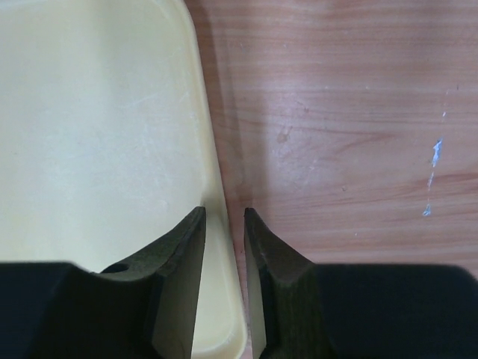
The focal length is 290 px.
how far forward along the gripper's pointing direction is the yellow tray @ (108, 158) relative to the finger tips
Give it in centimetres. Roughly is fine. Tell me briefly. About 2 cm, forward only.
How far must I translate sideways so my jaws align with the yellow tray @ (108, 158)? Give it in centimetres. Roughly is fine. Tell me briefly. Best guess: 6 cm left.
